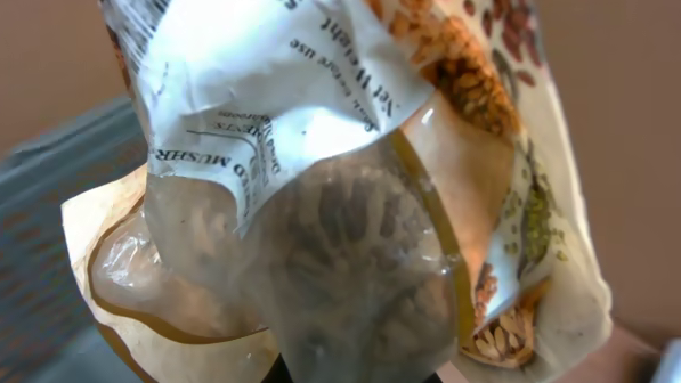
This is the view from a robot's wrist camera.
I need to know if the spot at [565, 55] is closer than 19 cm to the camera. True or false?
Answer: False.
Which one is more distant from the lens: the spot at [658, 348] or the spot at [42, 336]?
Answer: The spot at [658, 348].
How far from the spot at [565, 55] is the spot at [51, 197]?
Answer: 54.9 cm.
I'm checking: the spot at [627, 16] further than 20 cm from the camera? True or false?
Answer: True.
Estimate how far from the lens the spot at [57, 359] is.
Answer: 41.9 cm.
